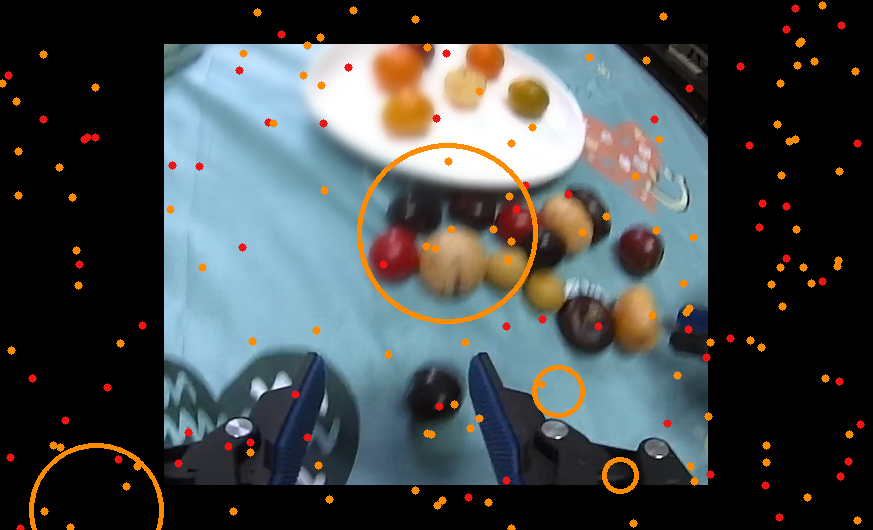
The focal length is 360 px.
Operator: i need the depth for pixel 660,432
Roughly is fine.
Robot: approximately 199 mm
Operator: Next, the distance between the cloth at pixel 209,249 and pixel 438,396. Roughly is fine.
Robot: approximately 173 mm
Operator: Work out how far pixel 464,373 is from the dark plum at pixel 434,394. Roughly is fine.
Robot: approximately 34 mm
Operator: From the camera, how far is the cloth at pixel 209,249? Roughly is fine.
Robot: approximately 204 mm
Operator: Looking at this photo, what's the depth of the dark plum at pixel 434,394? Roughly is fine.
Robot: approximately 171 mm
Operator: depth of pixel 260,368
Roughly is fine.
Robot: approximately 176 mm
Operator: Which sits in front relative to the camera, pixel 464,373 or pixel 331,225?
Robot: pixel 464,373
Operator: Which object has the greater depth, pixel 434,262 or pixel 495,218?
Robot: pixel 495,218
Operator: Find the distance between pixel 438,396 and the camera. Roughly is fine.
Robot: approximately 170 mm
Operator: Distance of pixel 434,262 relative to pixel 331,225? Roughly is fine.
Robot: approximately 78 mm
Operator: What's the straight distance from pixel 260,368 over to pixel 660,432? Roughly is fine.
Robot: approximately 268 mm
